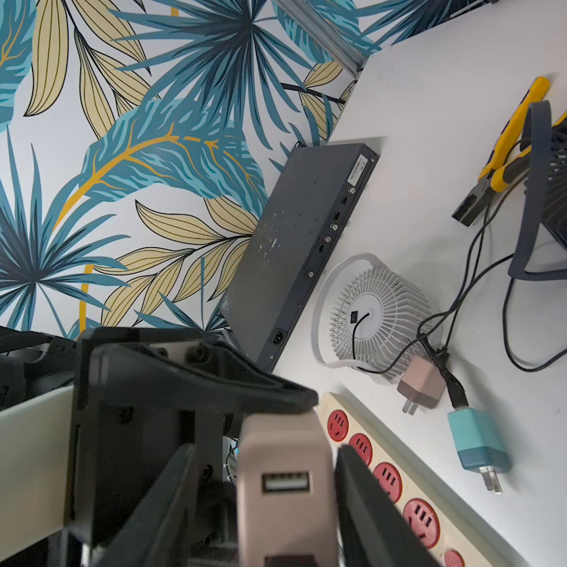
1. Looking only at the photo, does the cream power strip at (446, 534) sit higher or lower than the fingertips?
Lower
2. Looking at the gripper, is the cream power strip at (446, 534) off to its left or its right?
right
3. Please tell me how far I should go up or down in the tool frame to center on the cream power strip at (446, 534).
23.1 cm down
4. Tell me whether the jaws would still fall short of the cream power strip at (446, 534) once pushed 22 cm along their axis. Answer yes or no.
No
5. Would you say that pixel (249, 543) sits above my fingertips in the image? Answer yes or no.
No
